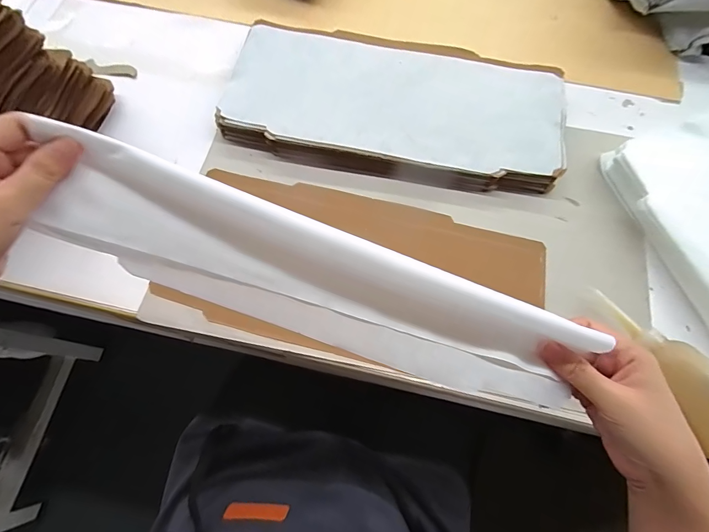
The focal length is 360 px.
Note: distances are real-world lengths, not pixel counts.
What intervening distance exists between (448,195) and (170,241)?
1.068 feet

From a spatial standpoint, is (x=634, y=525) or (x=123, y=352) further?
(x=123, y=352)

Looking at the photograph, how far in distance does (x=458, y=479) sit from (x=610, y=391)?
279 mm

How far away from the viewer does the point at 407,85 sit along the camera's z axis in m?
0.47

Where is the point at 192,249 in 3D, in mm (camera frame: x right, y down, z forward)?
(-118, -12, 261)

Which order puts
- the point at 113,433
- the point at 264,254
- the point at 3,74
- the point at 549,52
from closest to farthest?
the point at 264,254 → the point at 3,74 → the point at 549,52 → the point at 113,433

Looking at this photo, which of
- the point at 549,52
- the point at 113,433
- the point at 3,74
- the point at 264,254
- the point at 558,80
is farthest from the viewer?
the point at 113,433

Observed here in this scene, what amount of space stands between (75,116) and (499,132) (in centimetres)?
52.1

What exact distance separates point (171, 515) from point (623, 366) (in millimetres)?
497

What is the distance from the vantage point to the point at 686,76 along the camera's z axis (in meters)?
0.52

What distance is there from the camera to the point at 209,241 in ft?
0.85

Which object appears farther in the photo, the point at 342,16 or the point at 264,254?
the point at 342,16

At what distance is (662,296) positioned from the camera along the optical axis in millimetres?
405

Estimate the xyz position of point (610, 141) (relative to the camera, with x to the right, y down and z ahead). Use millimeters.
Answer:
(325, -158, 457)

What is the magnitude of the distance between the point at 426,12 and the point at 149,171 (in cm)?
52.4

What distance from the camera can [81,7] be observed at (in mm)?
562

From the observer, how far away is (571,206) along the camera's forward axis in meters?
0.45

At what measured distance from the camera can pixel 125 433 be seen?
3.488 feet

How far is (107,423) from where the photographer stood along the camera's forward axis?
102.7 cm

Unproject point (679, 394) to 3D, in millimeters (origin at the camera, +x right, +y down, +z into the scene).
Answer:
(301, 119, 333)

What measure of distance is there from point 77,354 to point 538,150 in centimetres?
113.0

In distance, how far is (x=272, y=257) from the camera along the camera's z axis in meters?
0.28

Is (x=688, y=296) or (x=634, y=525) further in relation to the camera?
(x=688, y=296)
